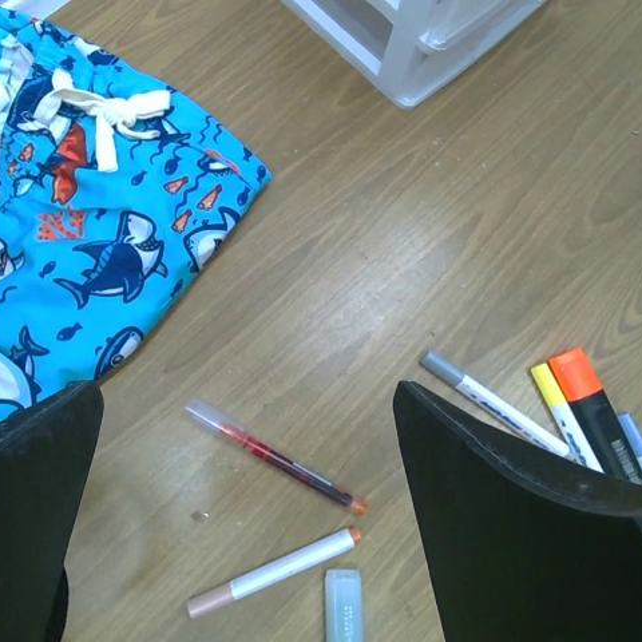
- nearest to gripper (the white pen at x=432, y=361 | the white organiser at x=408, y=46): the white pen
- the red pen at x=221, y=424 ahead of fingertips along the gripper's axis: 0.10 metres
- left or right from the gripper to the red pen at x=221, y=424: left
